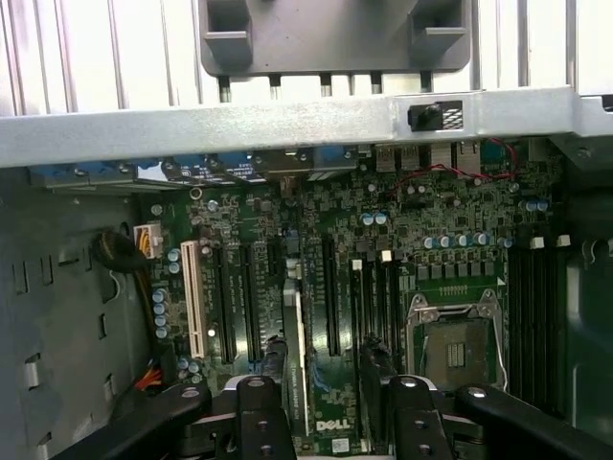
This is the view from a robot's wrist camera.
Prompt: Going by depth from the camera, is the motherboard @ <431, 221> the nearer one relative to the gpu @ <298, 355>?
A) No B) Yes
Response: A) No

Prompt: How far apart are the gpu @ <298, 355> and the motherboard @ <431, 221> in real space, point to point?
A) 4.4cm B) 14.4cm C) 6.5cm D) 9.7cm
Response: B) 14.4cm

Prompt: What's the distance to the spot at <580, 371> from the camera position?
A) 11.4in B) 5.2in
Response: A) 11.4in

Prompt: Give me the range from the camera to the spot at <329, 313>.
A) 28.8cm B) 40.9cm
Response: A) 28.8cm

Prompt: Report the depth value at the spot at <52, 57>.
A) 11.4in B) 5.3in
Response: A) 11.4in

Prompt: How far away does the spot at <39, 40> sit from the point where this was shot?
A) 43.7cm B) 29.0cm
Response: B) 29.0cm

